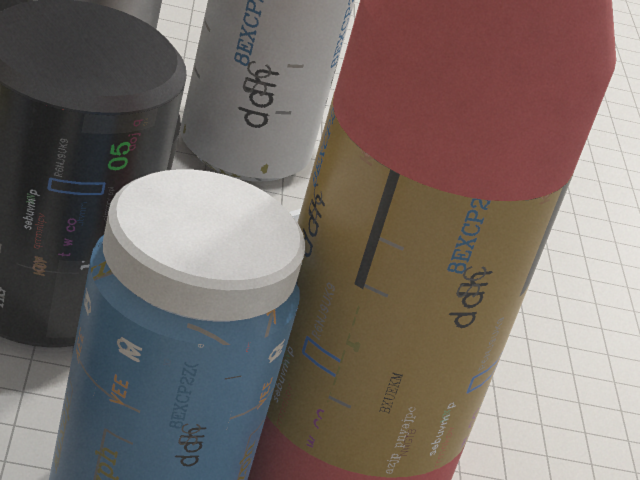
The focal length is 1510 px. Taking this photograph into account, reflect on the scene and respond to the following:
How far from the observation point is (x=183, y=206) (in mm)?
444

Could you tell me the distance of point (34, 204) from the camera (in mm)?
518

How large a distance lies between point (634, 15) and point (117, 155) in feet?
1.710

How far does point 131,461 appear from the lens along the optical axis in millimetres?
453

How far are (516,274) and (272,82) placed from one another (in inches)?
8.90

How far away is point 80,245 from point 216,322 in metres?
0.117

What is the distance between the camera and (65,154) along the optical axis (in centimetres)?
50.6

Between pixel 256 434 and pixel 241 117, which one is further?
pixel 241 117

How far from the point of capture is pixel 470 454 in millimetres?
567

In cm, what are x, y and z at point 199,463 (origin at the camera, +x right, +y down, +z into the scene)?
(-3.6, 6.8, 45.5)

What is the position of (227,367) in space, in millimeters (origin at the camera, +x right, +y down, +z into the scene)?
(-27, 37, 434)

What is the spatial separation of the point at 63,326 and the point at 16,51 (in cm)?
10.4

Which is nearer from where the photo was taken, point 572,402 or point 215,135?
point 572,402

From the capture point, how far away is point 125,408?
44.4 cm

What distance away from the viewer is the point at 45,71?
50.3 cm

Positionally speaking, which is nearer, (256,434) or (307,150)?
(256,434)

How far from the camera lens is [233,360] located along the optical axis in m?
0.434
